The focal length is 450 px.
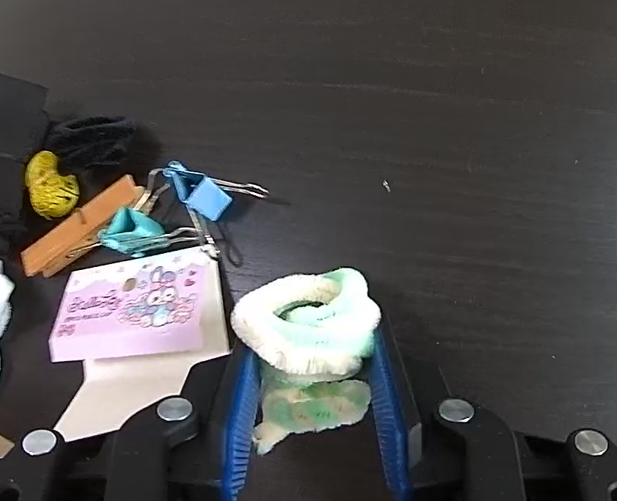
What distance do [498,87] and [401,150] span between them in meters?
0.048

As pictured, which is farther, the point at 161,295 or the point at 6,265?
the point at 6,265

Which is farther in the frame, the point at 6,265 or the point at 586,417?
the point at 6,265

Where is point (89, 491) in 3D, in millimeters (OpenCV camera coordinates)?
(-40, 46, 68)

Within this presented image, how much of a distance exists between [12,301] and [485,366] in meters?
0.197

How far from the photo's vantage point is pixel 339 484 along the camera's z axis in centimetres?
13.8

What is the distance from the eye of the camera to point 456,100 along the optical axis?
15.6 cm

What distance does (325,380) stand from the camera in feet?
0.353

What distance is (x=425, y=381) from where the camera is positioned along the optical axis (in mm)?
90

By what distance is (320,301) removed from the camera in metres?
0.121

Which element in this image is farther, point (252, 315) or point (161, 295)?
point (161, 295)

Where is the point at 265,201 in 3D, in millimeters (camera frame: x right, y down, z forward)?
(-15, -18, 162)

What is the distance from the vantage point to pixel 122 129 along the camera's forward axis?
15.8 centimetres

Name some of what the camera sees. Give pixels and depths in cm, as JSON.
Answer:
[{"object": "yellow ball", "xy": [50, 186], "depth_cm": 16.8}, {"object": "pink-labelled card pack", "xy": [134, 310], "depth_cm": 14.5}, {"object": "wooden clothespin", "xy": [75, 238], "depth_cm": 16.1}, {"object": "black table", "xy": [384, 32], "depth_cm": 16.7}, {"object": "green-and-cream fluffy sock", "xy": [308, 326], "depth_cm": 10.7}]

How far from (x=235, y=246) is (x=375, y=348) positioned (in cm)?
7.5

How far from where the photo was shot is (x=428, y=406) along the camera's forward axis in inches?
3.27

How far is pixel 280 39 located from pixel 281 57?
10 mm

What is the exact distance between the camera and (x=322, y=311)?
0.112m
